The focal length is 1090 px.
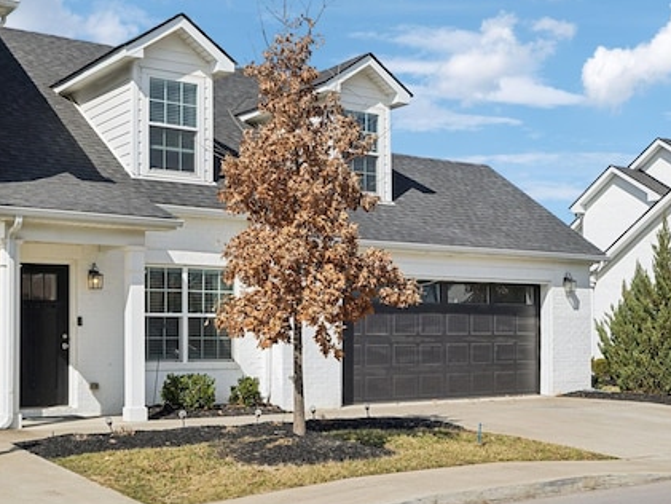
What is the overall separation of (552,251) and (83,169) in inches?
414

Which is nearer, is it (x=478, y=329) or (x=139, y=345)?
(x=139, y=345)

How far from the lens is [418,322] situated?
21802 mm

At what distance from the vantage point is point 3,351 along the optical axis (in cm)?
1543

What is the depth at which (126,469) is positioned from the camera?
12587 millimetres

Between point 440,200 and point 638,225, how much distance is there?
32.3 ft

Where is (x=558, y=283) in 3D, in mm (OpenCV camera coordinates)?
(4920, 685, 24014)

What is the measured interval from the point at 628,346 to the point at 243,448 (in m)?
13.5

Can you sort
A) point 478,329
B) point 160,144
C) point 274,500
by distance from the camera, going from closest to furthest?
1. point 274,500
2. point 160,144
3. point 478,329

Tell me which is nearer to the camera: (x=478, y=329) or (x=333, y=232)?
(x=333, y=232)

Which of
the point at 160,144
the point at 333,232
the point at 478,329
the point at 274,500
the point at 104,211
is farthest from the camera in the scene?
the point at 478,329

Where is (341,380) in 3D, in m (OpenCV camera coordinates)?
(0.12, 2.41, 20.55)

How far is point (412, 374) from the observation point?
852 inches

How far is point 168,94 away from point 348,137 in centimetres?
641

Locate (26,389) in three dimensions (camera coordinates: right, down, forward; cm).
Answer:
(-494, 220, 1755)

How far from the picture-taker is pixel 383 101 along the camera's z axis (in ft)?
73.1

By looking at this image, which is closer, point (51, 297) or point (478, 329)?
point (51, 297)

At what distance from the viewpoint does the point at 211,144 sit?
19714 millimetres

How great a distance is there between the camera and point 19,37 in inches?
838

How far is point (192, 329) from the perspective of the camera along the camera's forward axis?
1897 cm

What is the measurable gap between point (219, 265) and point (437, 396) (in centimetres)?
566

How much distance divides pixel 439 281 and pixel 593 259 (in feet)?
14.1

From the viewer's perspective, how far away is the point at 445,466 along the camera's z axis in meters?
13.4
